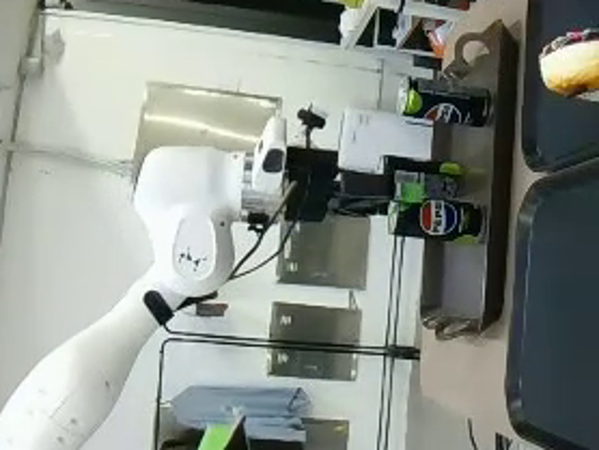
the point at (x=29, y=39) depth (from camera) (centimeters): 392
distance from camera to the point at (x=212, y=41) (centimeters): 402
the point at (x=80, y=201) observed depth (centimeters): 395
distance to the point at (x=319, y=321) minus distance to the point at (x=490, y=296) (centimeters): 301
estimated depth of the point at (x=238, y=401) (centimeters): 382
the point at (x=104, y=20) depth (from camera) (centimeters): 399
range the point at (x=319, y=321) to the point at (x=490, y=296) (centimeters): 304
